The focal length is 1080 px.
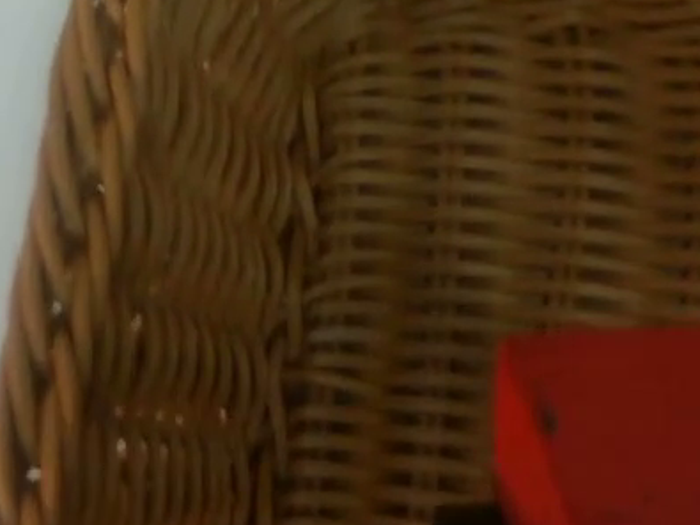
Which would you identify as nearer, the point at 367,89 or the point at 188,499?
the point at 188,499

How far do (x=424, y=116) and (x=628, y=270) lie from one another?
50 mm

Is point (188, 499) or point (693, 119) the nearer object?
point (188, 499)

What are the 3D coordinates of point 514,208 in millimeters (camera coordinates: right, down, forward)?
(32, -11, 215)

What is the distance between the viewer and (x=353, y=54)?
22.6 cm

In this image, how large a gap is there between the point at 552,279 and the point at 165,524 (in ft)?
0.28

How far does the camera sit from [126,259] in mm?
170

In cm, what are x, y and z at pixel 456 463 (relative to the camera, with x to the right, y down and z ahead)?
(2.0, 3.7, 20.2)

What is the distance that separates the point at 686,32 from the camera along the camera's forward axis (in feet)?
0.72

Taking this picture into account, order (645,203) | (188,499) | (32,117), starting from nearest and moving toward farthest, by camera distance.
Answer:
(188,499) → (645,203) → (32,117)

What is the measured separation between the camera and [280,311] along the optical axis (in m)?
0.21

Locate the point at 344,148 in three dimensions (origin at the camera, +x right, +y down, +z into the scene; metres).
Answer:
(-0.001, -0.023, 0.222)

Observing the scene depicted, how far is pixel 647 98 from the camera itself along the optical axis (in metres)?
0.22

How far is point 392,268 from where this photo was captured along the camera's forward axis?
8.42 inches

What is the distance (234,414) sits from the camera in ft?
0.65

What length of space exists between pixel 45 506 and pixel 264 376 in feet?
0.20

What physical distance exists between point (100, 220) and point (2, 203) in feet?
0.28

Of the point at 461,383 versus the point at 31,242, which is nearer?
the point at 31,242

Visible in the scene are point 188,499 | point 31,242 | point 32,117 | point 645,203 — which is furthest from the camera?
point 32,117

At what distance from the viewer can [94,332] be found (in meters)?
0.16

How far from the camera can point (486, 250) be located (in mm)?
213

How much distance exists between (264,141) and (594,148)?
65 mm

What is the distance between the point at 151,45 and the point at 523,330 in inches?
3.44
